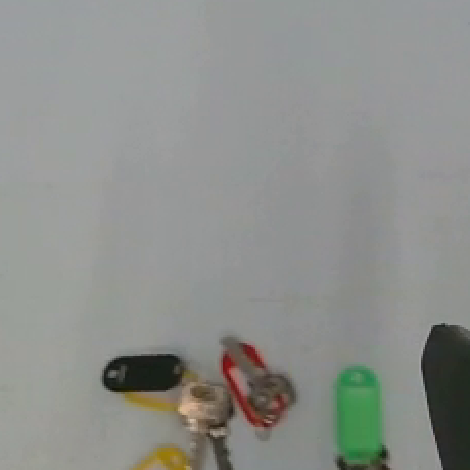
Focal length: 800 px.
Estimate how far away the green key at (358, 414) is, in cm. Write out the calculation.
Real span: about 5.0 cm
Edges: (356, 366), (361, 464)
Apparent span = sqrt((361 - 356)^2 + (464 - 366)^2) = 98 px
Depth = focal length * real span / apparent span = 800 * 5.0 / 98 = 40.8 cm
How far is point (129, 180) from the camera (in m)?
0.499
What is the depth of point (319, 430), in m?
0.413
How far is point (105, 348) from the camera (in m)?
0.461
